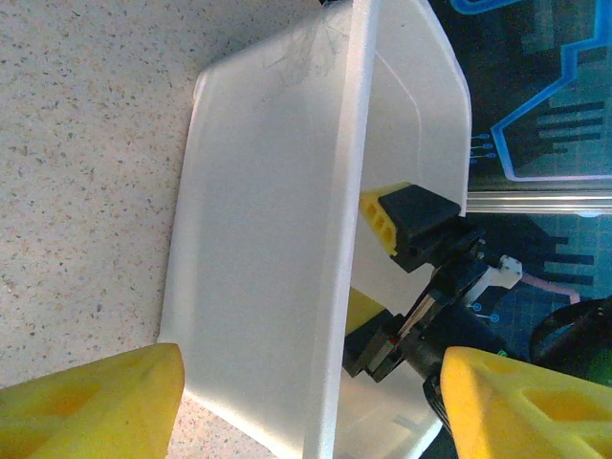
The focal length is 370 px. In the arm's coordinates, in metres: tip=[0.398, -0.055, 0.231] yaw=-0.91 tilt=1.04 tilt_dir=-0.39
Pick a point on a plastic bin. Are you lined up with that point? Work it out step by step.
Plastic bin: pixel (266, 239)
Where the gripper would land if lowered straight down: (9, 280)
Offset right in the picture: about 0.099 m
Offset up in the picture: about 0.024 m
Picture right, in the arm's axes = (cos(yaw), sin(yaw)) = (cos(-0.91), sin(-0.91)) = (0.614, -0.790)
Picture up, in the arm's axes = (-sin(yaw), cos(yaw)) = (0.790, 0.614)
Move = offset right * picture right + offset up * picture up = 0.099 * (0.614, -0.790) + 0.024 * (0.790, 0.614) = (0.080, -0.063) m
New position = tip + move = (0.398, -0.055) + (0.080, -0.063) = (0.478, -0.118) m
Distance to move = sqrt(0.080^2 + (-0.063)^2) = 0.102 m
Lined up (within 0.02 m)? 0.102 >= 0.02, so no
